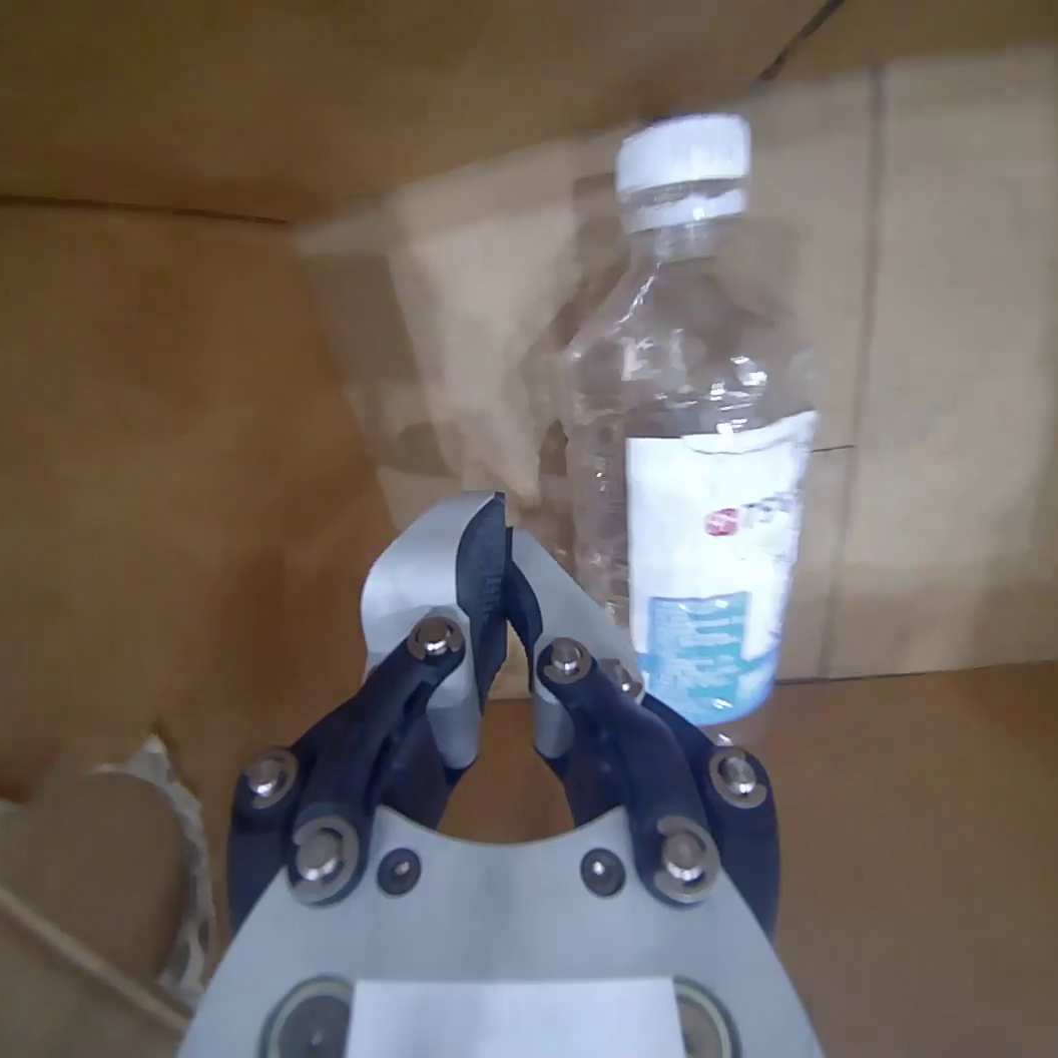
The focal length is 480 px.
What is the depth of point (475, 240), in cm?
15.1
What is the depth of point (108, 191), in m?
0.086
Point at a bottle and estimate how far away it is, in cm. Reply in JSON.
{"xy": [687, 380], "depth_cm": 11.2}
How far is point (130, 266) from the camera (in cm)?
9.7
